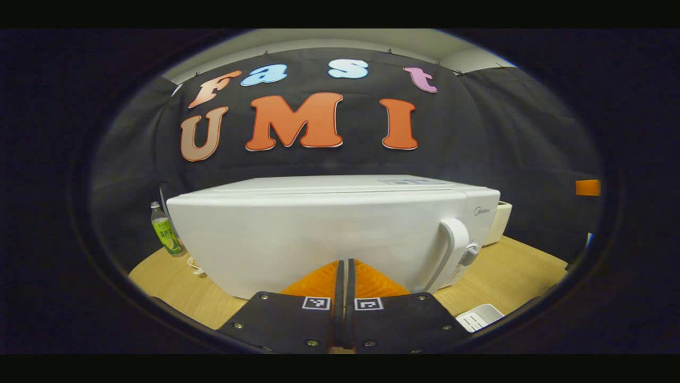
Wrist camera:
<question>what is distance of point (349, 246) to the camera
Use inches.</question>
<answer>5.9</answer>
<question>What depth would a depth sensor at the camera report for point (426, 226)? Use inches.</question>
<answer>5.8</answer>
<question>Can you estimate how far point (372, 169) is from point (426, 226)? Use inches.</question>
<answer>20.6</answer>
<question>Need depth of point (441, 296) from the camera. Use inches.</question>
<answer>8.7</answer>
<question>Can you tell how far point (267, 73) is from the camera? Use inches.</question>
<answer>20.9</answer>
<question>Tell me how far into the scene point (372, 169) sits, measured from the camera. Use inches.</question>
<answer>25.6</answer>
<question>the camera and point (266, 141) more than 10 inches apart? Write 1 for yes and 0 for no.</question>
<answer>1</answer>
